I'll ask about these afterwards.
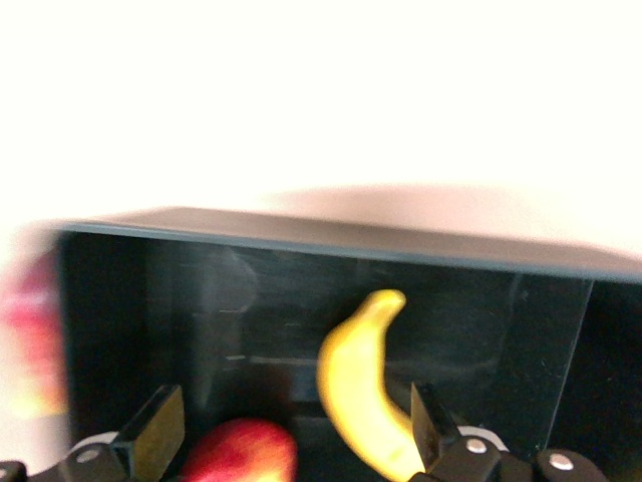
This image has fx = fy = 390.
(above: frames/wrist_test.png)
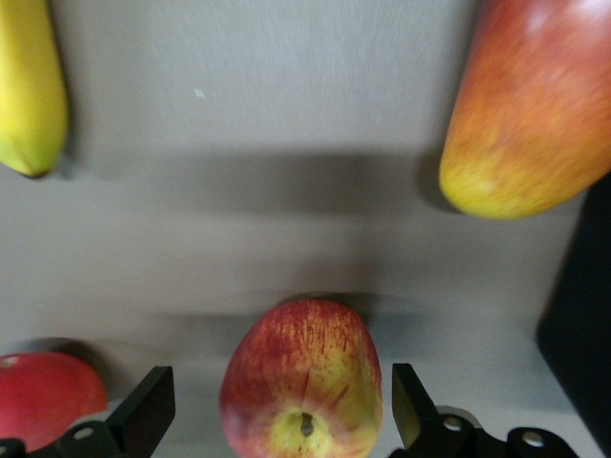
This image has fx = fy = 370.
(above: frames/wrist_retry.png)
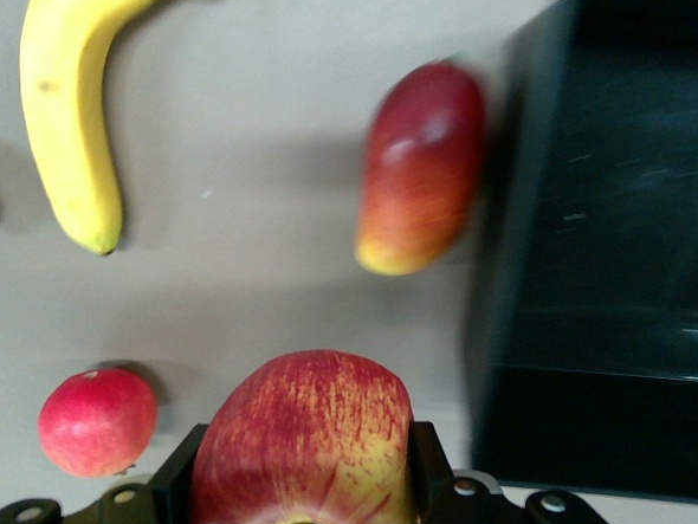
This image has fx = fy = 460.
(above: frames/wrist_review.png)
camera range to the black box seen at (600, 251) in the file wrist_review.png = 29.3 cm
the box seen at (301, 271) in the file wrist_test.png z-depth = 25.9 cm
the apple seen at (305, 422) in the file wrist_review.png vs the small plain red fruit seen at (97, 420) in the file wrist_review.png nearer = The apple
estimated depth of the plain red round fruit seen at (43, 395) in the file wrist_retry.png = 17.5 cm
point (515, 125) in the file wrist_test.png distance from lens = 23.6 cm
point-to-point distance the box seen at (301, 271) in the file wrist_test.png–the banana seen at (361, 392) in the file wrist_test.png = 9.0 cm
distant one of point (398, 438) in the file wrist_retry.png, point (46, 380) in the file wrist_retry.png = Point (398, 438) in the file wrist_retry.png
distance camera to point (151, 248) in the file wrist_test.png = 25.4 cm
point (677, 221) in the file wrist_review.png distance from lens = 28.2 cm
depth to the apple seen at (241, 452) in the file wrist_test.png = 25.4 cm
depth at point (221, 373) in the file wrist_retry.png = 21.2 cm
